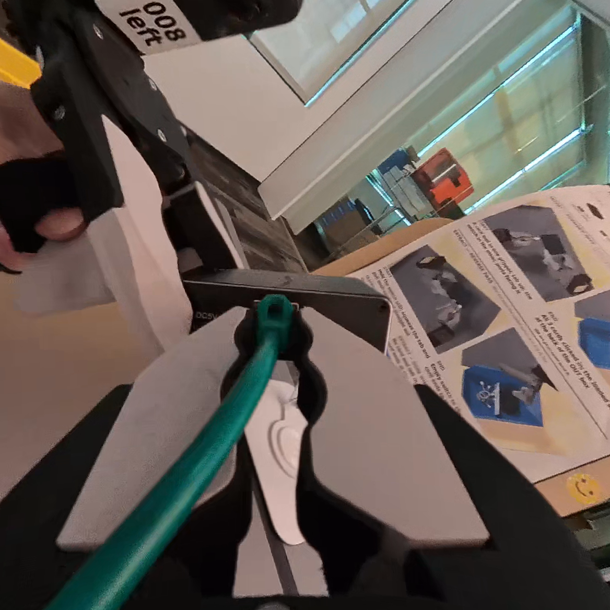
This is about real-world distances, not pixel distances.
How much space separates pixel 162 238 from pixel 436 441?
0.364ft

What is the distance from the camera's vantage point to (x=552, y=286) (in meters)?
0.46

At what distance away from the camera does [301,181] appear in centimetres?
359.7

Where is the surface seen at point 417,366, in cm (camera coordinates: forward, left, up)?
(45.4, -11.9, -6.8)

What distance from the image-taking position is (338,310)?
15.3 centimetres

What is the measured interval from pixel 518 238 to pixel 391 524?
0.50m

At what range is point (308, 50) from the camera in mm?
3188

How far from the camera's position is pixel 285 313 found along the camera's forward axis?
0.424 feet

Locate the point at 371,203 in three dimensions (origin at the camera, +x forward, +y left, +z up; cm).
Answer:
(424.6, -63.3, 96.3)

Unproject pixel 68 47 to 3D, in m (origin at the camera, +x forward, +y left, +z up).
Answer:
(0.150, 0.083, 0.089)

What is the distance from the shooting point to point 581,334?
1.415 feet

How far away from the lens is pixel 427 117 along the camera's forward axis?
3518mm

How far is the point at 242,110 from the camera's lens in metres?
3.25

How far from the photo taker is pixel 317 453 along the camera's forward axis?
77mm
